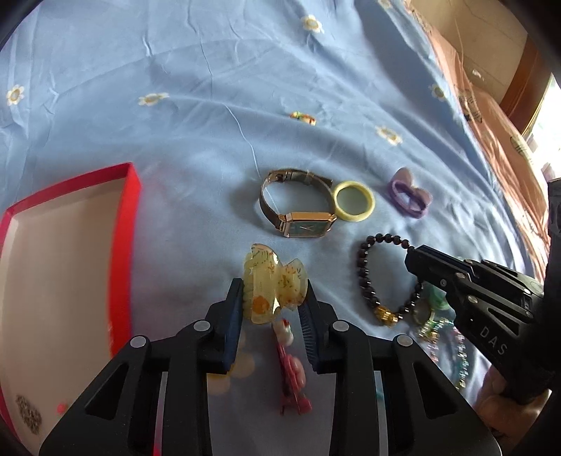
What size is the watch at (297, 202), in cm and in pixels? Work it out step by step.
Real span ≈ 5.9 cm
Endpoints: (259, 203), (334, 202)
Apparent span = √((334 − 259)² + (203 − 202)²) = 75 px
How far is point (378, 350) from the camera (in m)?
0.07
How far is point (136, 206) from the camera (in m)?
0.15
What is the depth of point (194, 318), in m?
0.12
